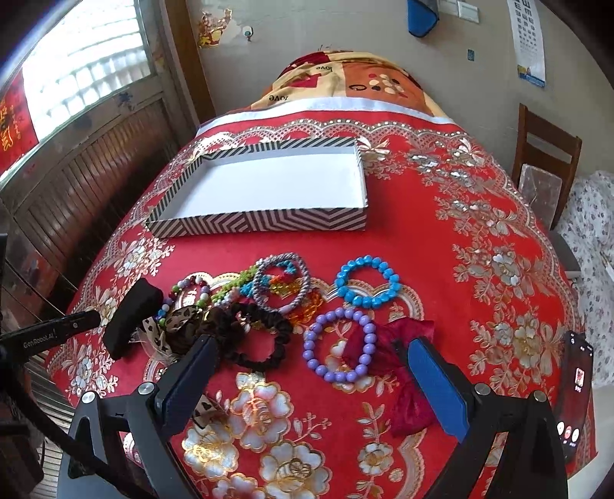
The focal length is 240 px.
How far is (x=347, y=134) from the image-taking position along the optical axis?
44.6 cm

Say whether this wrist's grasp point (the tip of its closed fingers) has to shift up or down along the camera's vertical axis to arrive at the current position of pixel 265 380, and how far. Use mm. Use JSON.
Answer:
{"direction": "down", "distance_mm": 59}

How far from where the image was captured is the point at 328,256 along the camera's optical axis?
0.874 ft

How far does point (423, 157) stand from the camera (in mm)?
394

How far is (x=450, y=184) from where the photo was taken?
0.335m

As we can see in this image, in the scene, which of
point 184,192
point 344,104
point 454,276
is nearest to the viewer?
point 454,276

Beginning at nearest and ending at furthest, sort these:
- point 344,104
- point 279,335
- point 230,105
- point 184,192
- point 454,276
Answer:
point 279,335, point 454,276, point 184,192, point 344,104, point 230,105

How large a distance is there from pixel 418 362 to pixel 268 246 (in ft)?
0.743

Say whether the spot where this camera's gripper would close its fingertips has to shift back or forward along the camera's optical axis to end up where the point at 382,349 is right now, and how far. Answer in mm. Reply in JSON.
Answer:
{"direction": "forward", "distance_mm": 53}

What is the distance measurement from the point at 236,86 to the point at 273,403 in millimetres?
1027

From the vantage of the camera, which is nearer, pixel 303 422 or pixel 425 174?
pixel 303 422

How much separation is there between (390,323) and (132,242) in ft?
1.433

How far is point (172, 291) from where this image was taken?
257mm

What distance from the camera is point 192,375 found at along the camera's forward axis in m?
0.081

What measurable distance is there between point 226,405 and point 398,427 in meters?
0.146

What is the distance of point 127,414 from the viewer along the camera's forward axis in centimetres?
4.9

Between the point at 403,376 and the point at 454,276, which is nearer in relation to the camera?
the point at 403,376

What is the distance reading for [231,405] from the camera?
178 mm

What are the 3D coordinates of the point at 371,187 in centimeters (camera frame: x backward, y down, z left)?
(-34.0, -13.0, -9.6)

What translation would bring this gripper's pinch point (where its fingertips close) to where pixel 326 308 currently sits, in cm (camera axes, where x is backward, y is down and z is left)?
(-9.8, -0.1, -1.6)

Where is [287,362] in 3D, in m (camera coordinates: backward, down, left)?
(-0.200, 0.080, 0.019)

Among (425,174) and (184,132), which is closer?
(425,174)

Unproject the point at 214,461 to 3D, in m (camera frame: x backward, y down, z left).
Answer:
(-0.145, 0.165, 0.082)

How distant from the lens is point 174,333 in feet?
0.659

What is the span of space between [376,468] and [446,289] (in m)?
0.188

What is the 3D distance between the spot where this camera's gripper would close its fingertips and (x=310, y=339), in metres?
0.078

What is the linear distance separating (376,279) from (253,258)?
0.144 metres
